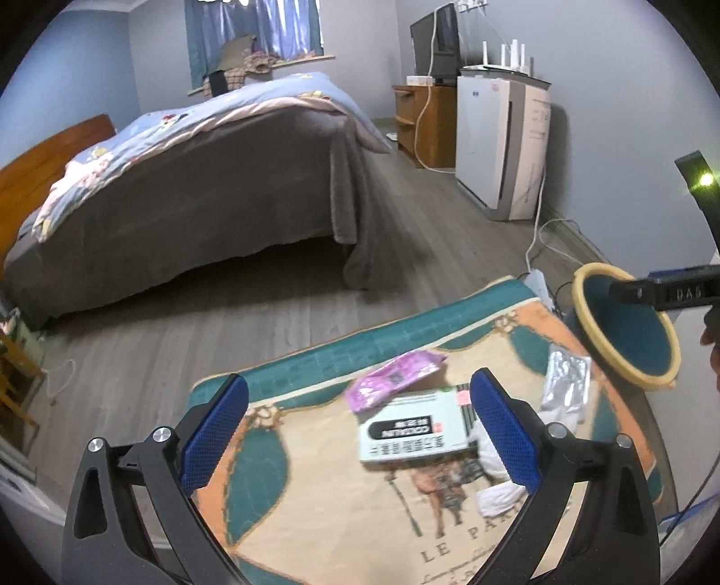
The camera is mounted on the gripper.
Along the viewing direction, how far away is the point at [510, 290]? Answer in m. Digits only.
0.371
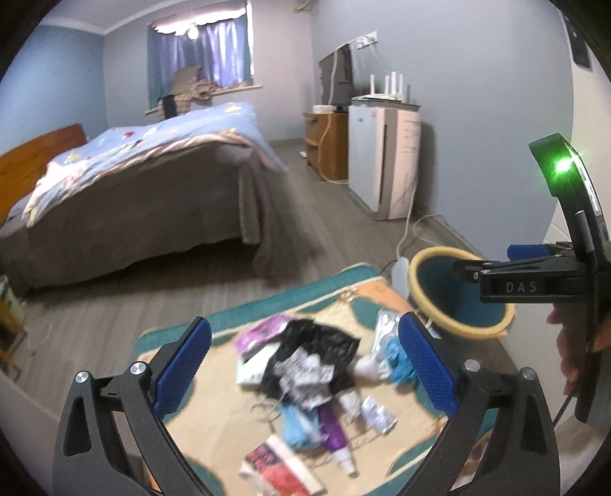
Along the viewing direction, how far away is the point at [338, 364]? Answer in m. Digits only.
0.284
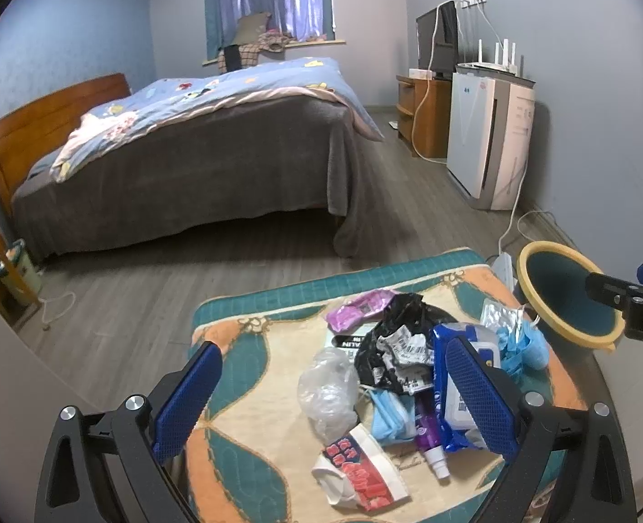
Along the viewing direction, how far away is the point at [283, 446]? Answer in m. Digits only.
0.262
